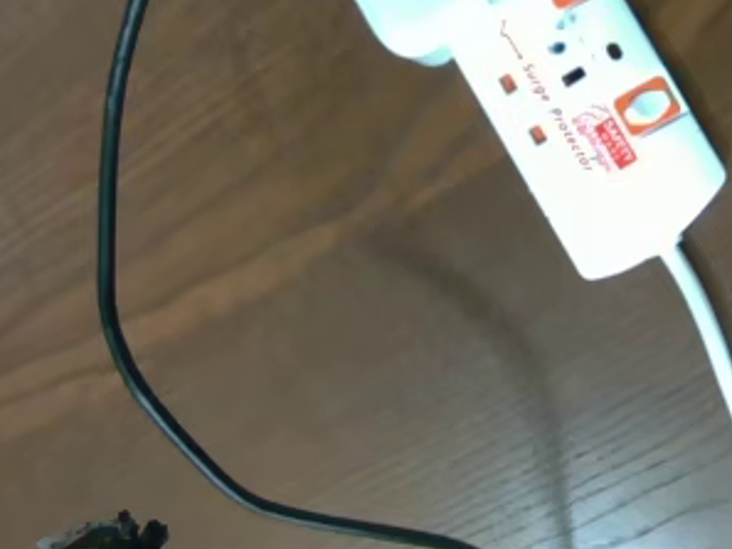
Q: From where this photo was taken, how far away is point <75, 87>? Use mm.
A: That's 399 millimetres.
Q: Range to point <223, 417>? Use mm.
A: I'd estimate 383 millimetres.
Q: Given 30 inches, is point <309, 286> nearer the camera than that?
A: Yes
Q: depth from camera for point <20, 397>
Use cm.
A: Approximately 42.7 centimetres.
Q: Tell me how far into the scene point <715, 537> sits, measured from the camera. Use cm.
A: I'd estimate 30.1 centimetres.
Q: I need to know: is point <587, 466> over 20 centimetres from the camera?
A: Yes
